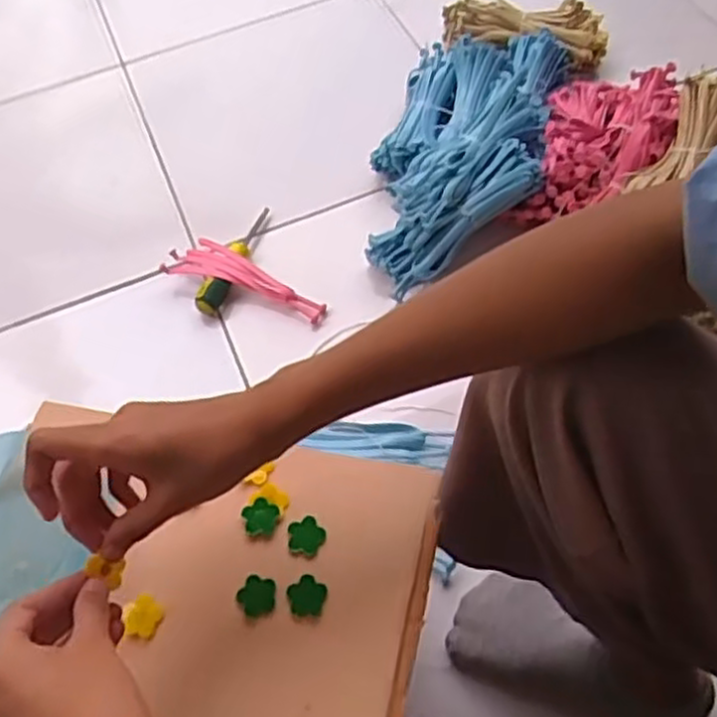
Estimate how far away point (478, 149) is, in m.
0.854
